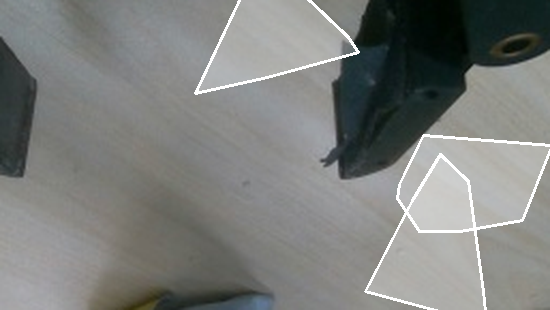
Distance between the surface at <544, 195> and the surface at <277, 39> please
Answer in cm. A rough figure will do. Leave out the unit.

11

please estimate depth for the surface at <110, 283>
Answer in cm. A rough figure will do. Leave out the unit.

16

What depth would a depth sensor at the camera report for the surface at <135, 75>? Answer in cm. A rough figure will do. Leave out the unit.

13

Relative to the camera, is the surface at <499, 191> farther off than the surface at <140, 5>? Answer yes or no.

Yes.

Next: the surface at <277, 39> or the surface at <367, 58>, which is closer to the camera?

surface at <367, 58>

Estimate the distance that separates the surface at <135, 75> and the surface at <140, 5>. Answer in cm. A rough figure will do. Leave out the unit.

2

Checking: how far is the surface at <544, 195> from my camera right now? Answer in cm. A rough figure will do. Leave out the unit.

17

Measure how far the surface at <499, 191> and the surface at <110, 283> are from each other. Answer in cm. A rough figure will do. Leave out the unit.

14

